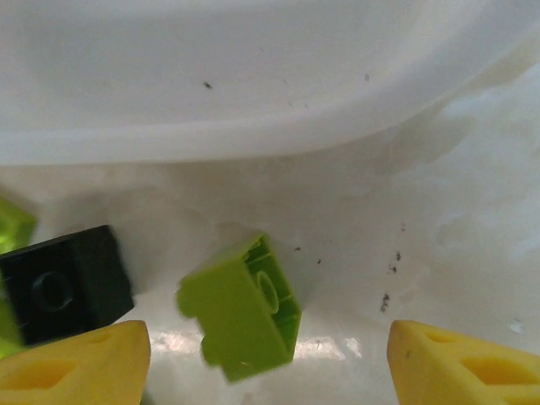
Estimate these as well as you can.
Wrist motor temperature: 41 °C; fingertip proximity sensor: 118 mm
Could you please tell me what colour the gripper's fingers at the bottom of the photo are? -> The gripper's fingers are yellow.
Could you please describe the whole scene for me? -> The photo shows a pale, shiny surface with toy building bricks on it, including a lime-green one near the middle and a black one on the left. A white object with a curved edge, possibly a container, fills the top of the view. Two yellow gripper fingers reach in from the bottom, and a few small dark specks are scattered about.
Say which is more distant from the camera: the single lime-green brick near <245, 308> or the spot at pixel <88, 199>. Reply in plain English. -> In this photo, of the single lime-green brick near <245, 308> and the spot at pixel <88, 199>, the more distant one is the spot at pixel <88, 199>.
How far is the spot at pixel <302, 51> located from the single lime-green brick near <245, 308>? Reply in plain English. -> A straight line from the spot at pixel <302, 51> to the single lime-green brick near <245, 308> would be 7.7 cm long.
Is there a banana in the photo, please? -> No, there is no banana in the photo.
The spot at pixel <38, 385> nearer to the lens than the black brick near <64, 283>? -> yes
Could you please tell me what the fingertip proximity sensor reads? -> The fingertip proximity sensor reads 118 mm.
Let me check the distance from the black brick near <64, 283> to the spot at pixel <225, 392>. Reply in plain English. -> The straight-line distance between the black brick near <64, 283> and the spot at pixel <225, 392> is 6.9 cm.
